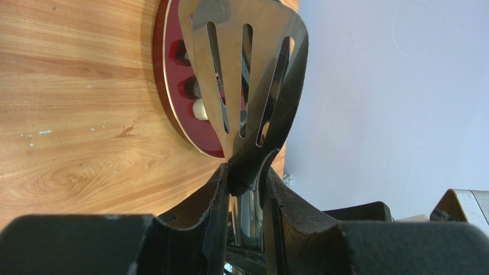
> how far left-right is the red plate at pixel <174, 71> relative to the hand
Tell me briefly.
0.094 m to the left, more or less.
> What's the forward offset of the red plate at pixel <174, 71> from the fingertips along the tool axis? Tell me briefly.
0.184 m.
